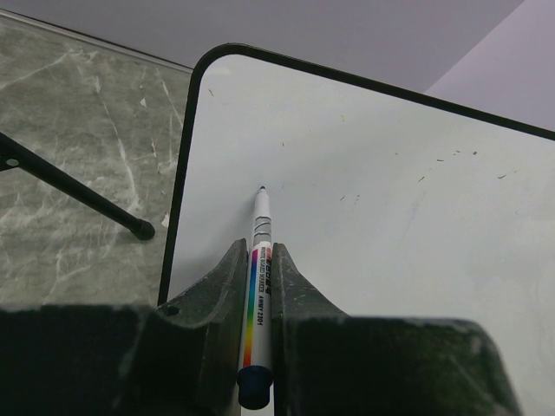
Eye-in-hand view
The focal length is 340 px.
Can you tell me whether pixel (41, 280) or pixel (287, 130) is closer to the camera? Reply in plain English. Pretty sure it's pixel (287, 130).
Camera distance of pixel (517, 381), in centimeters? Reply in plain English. 31.0 centimeters, roughly.
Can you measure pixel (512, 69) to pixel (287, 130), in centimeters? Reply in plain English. I'd say 71.4 centimeters.
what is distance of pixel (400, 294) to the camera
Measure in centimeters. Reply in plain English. The camera is 25.3 centimeters from pixel (400, 294).
